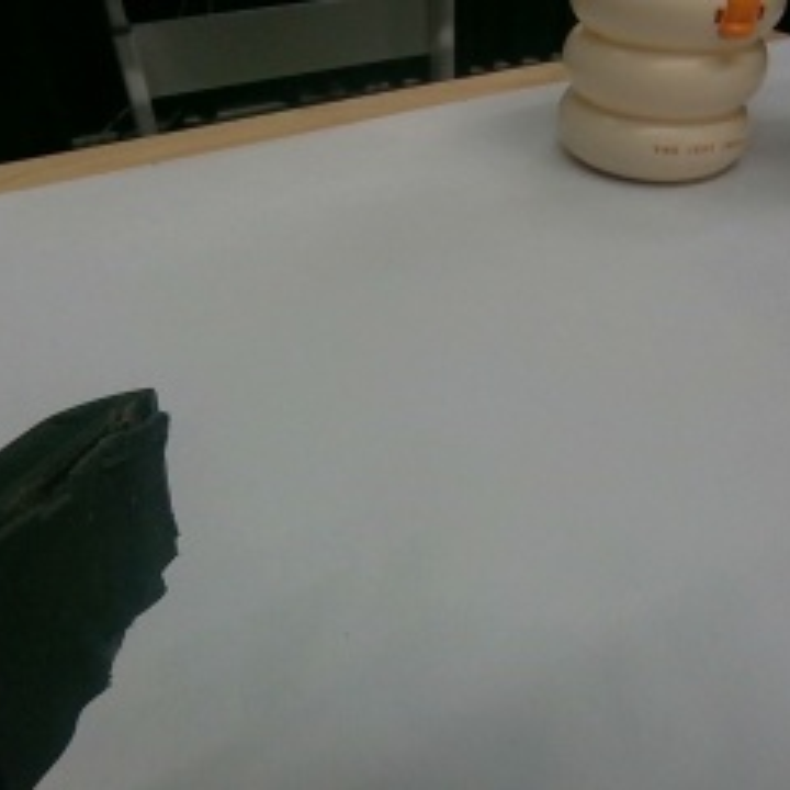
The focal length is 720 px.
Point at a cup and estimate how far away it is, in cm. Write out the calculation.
Location: (659, 90)
Edge pixels: (564, 92), (755, 92)
Apparent size = 755 − 564 = 191 px
True size ≈ 9.5 cm
Depth = focal length × true size ÷ apparent size = 720 × 9.5 ÷ 191 = 35.8 cm
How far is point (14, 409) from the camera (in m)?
0.24
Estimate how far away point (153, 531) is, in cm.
8.0
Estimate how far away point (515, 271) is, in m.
0.31
